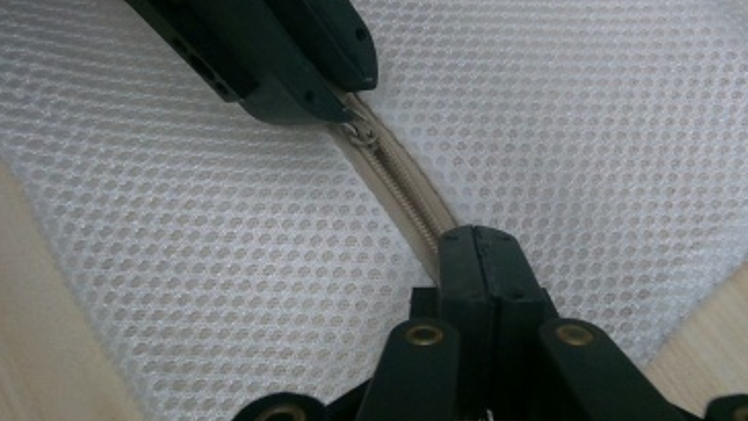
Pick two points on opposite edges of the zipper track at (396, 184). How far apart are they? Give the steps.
Physical size ≈ 1.3 cm
Edges: (378, 197), (420, 168)
Size in the image = √((420 − 378)² + (197 − 168)²) = 51 px
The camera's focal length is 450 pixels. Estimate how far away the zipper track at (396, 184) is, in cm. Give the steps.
Distance from the camera = focal length × physical size ÷ size in the image = 450 × 1.3 ÷ 51 = 11.5 cm
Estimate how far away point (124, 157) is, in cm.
12.1
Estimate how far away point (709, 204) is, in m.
0.120
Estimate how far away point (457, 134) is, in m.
0.125
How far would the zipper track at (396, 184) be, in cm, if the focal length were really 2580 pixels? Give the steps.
Distance from the camera = focal length × physical size ÷ size in the image = 2580 × 1.3 ÷ 51 = 65.8 cm
